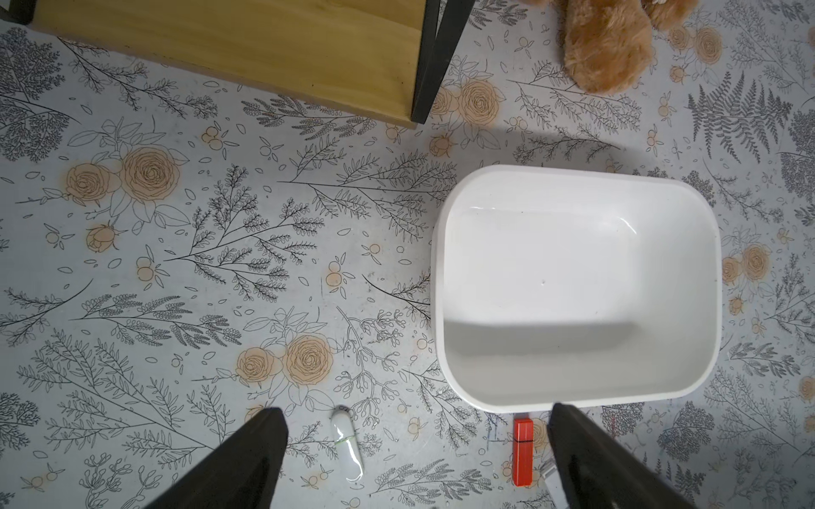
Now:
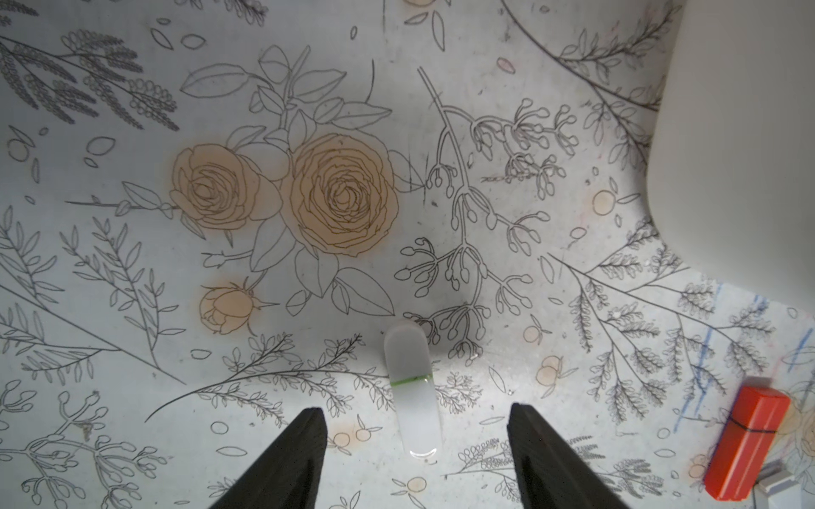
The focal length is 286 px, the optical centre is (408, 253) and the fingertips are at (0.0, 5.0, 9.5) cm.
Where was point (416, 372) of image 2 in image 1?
[347, 435]
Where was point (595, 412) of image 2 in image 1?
[442, 445]
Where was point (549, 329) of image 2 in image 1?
[409, 404]
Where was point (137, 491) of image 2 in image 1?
out of view
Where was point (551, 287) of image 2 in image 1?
[406, 384]
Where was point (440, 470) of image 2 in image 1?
[366, 491]
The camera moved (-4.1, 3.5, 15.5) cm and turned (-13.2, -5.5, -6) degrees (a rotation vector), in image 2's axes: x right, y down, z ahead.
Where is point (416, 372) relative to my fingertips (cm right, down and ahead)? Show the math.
Match in image 1: (347, 435)
Lens distortion: small
Without the rotation = (347, 435) rotated by (13.2, 5.5, 6) degrees = (367, 346)
Shift in x = 367 − 416 = -49 px
Pixels from centre = 367 − 408 = -41 px
Depth = (focal length × move right − pixels from centre × move ahead) ÷ shift = (286 × (-4.1) − (-41) × 15.5) ÷ (-49) = (-1172.6 − (-635.5)) ÷ (-49) = -537.1 ÷ (-49) = 11.0 cm
Right of the camera ≈ 0.3 cm
Down from the camera ≈ 4.2 cm
Offset = (right, down, depth) − fingertips = (0.3, 4.2, 11.0) − (0.0, 5.0, 9.5) = (0.3, -0.8, 1.5) cm
Between the fingers? no
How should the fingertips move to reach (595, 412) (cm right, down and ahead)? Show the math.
Match in image 1: (442, 445)
Lens distortion: small
Without the rotation = (442, 445) rotated by (13.2, 5.5, 6) degrees = (450, 366)
Shift in x = 450 − 595 = -145 px
Pixels from centre = 450 − 408 = 42 px
Depth = (focal length × move right − pixels from centre × move ahead) ÷ shift = (286 × (-4.1) − 42 × 15.5) ÷ (-145) = (-1172.6 − 651) ÷ (-145) = -1823.6 ÷ (-145) = 12.6 cm
Right of the camera ≈ 8.3 cm
Down from the camera ≈ 6.6 cm
Offset = (right, down, depth) − fingertips = (8.3, 6.6, 12.6) − (0.0, 5.0, 9.5) = (8.3, 1.6, 3.1) cm
Between the fingers? no
